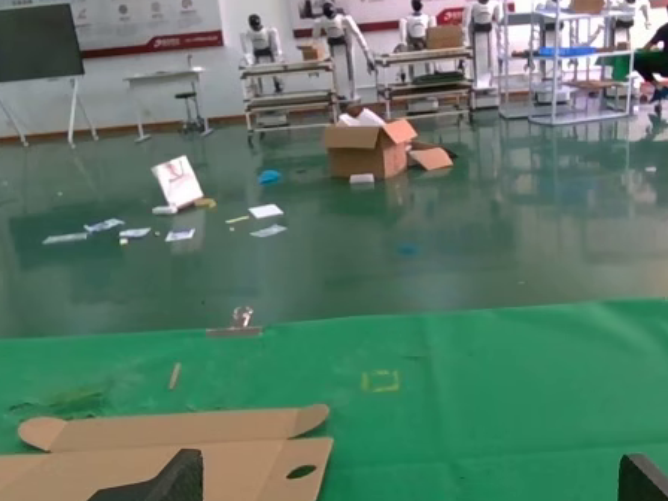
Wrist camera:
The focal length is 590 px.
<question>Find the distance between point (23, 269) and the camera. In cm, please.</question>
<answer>330.1 centimeters</answer>
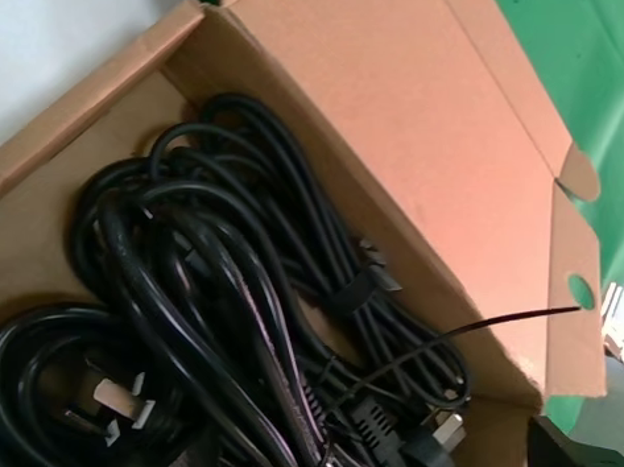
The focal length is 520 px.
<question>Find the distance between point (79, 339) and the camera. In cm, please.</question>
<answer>17.5 centimeters</answer>
